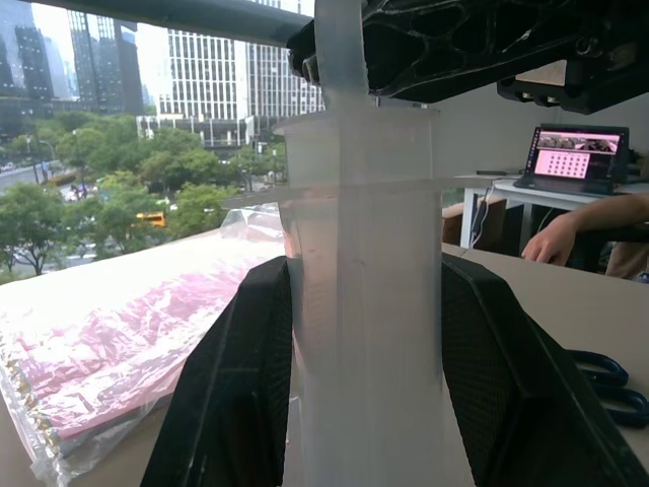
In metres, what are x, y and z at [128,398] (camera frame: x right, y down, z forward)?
(-0.132, 0.104, 0.270)

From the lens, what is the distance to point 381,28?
75 mm

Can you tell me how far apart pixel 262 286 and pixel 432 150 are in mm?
45

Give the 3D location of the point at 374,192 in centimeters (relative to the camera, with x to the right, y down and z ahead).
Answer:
(1.0, -1.1, 8.2)

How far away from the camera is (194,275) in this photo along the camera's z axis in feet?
1.557

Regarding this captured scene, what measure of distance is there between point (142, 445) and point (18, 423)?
8.0 centimetres

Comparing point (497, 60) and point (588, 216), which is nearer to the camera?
point (497, 60)

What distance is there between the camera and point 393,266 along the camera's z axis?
0.277ft

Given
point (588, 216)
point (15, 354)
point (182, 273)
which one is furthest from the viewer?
point (588, 216)

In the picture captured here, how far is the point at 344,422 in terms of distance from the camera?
0.305 feet

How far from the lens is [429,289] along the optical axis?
3.37 inches

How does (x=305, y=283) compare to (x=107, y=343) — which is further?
(x=107, y=343)

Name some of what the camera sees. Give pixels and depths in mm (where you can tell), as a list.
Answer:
- laptop (579, 152)
- syringe barrel (360, 304): 86 mm

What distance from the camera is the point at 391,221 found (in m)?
0.083

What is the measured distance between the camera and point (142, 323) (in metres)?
0.365

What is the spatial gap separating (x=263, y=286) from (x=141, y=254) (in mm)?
518

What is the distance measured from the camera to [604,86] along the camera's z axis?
0.323 ft
